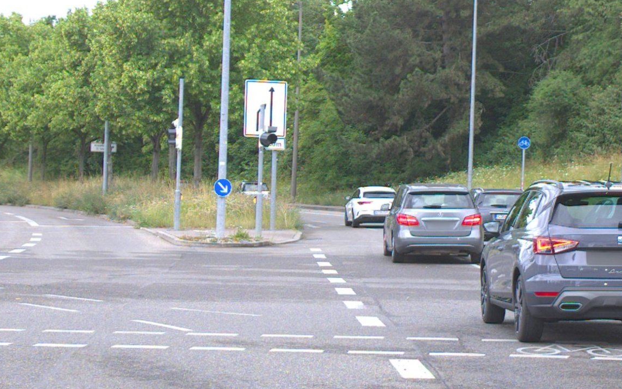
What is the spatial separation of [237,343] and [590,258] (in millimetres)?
3276

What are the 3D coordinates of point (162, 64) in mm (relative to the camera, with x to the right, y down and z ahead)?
(-4881, -4257, 61140)

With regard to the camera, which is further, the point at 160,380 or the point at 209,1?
the point at 209,1

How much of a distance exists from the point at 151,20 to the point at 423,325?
1674 inches

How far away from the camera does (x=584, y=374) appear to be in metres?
14.6

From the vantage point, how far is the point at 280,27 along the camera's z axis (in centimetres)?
6243

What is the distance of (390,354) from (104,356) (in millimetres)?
2528

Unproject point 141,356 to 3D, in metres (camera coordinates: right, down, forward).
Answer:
(-1.42, 1.34, 15.53)

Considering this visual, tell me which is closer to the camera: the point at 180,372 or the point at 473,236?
the point at 180,372

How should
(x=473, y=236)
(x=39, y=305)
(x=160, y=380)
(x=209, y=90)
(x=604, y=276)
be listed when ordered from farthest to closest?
(x=209, y=90) > (x=473, y=236) > (x=39, y=305) > (x=604, y=276) > (x=160, y=380)

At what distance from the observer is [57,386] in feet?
43.2

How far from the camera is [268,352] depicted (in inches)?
638

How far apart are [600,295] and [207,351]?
3465 mm

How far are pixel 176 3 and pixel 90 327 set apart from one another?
45068mm

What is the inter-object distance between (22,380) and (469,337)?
233 inches

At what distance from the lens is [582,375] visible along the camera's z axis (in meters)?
14.6

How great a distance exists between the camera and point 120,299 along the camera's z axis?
23.4 meters

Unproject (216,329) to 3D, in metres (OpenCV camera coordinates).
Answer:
(-0.95, 1.34, 18.70)

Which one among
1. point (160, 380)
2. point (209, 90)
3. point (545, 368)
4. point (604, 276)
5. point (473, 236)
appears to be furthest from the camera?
point (209, 90)

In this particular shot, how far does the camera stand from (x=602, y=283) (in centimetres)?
1632

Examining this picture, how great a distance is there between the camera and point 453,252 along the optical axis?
35100 millimetres

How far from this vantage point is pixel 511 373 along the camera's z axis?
14.6 m

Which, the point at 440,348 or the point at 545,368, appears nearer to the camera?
the point at 545,368
